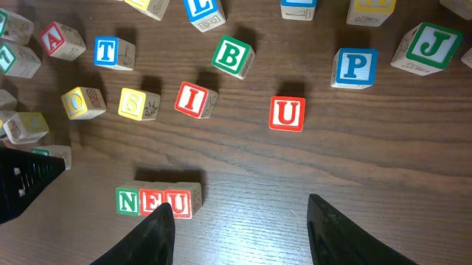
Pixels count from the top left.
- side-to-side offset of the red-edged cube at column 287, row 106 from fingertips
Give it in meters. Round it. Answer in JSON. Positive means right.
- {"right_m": 0.05}
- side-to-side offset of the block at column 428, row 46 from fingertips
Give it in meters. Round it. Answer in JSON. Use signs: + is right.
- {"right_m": 0.15}
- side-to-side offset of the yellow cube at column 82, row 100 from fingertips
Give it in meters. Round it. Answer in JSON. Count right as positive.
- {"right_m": -0.17}
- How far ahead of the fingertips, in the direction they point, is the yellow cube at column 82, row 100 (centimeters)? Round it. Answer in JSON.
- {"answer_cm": 19}
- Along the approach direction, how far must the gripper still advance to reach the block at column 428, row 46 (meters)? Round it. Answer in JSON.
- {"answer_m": 0.13}
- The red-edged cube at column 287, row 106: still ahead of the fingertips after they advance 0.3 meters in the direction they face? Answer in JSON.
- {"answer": false}
